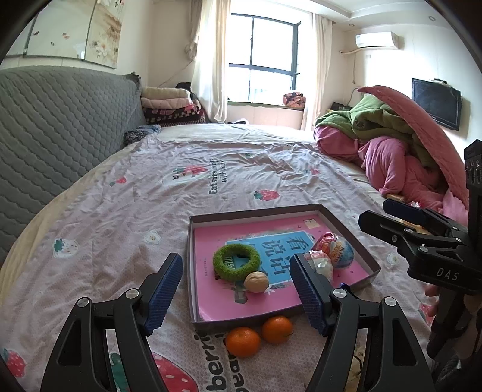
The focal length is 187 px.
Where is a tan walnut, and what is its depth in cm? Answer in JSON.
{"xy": [255, 281], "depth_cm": 23.9}
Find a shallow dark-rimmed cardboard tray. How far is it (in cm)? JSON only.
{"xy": [297, 229], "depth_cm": 38.3}
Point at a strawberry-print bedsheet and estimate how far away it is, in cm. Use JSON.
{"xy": [151, 187], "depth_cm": 49.4}
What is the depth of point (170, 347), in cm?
16.6
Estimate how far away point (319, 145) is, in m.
0.951
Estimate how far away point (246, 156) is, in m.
0.749
